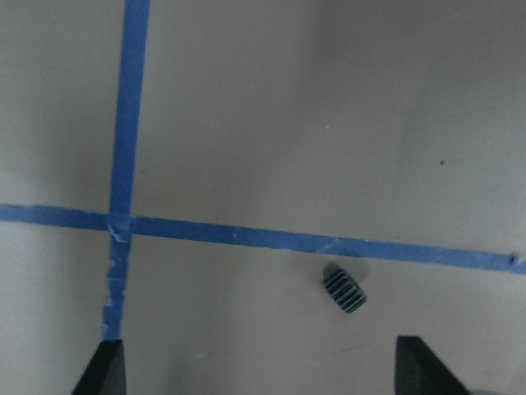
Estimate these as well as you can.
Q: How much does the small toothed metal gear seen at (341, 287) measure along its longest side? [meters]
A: About 0.023 meters, I think.
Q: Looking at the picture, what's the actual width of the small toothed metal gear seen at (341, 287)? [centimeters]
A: roughly 1.4 centimeters
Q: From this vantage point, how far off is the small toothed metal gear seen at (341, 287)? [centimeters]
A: That's 22.9 centimeters.
